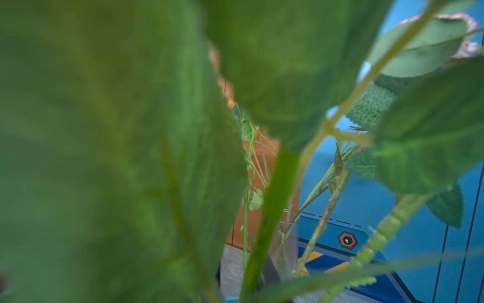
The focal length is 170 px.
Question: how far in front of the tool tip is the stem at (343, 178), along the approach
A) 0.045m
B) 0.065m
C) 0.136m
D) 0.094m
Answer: B

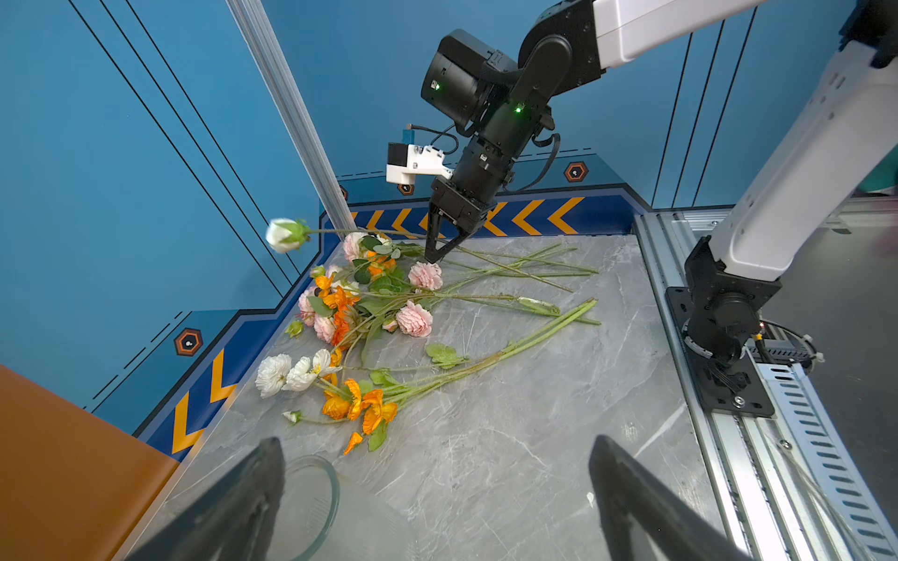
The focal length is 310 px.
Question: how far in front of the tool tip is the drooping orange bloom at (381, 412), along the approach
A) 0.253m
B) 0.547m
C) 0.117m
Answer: A

